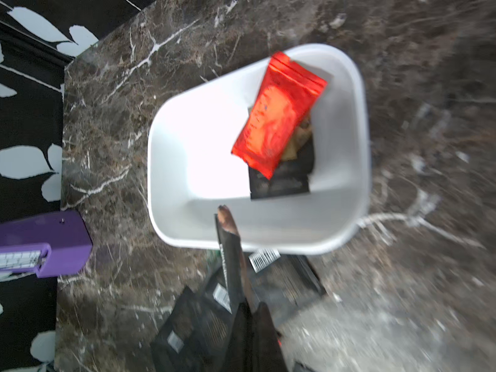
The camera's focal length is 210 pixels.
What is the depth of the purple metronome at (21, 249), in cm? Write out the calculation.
Actual size ≈ 9.0 cm
Opposite edges: (18, 220), (24, 271)
Size in the image = √((24 - 18)² + (271 - 220)²) = 51 px
Depth = focal length × actual size / size in the image = 210 × 9.0 / 51 = 37.1 cm
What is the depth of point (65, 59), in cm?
54.0
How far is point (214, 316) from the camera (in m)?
0.254
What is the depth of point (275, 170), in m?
0.236
